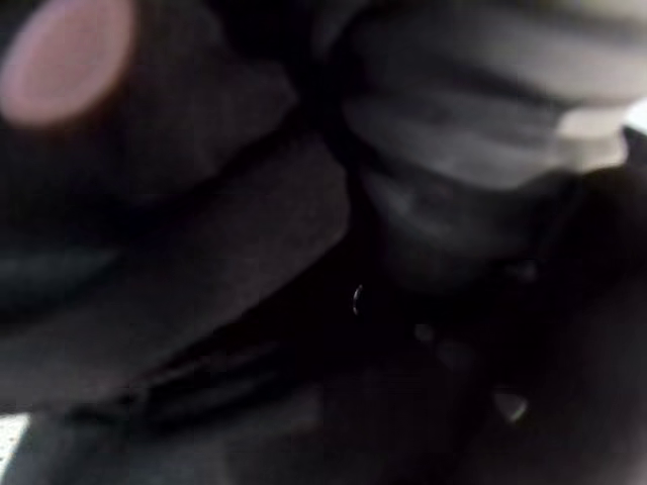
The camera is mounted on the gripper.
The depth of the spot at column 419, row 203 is 7 cm.
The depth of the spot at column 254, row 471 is 6 cm.
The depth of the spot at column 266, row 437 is 7 cm.
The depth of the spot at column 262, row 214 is 8 cm.
